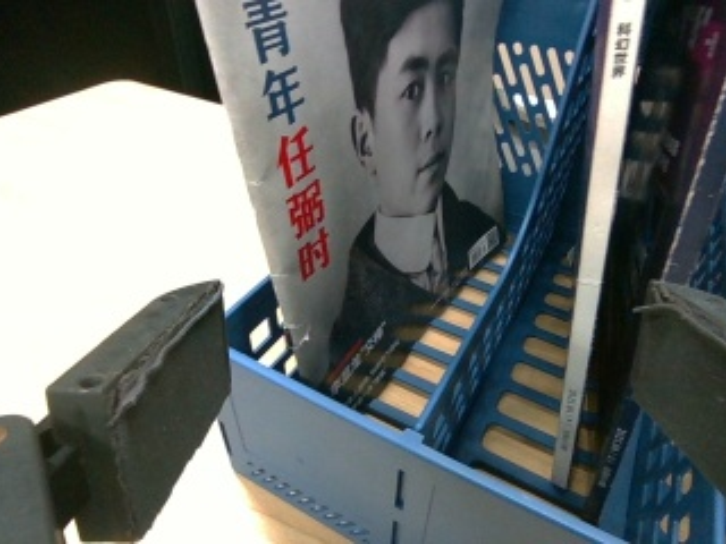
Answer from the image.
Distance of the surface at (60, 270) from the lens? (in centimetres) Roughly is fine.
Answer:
~35 centimetres
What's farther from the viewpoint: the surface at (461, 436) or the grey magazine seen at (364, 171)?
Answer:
the surface at (461, 436)
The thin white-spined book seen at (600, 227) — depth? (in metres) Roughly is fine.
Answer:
~0.14 metres
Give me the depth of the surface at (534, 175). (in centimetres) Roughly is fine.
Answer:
~34 centimetres
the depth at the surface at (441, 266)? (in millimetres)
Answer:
~295 millimetres
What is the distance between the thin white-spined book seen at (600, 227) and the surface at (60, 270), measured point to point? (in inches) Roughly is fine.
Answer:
~14 inches
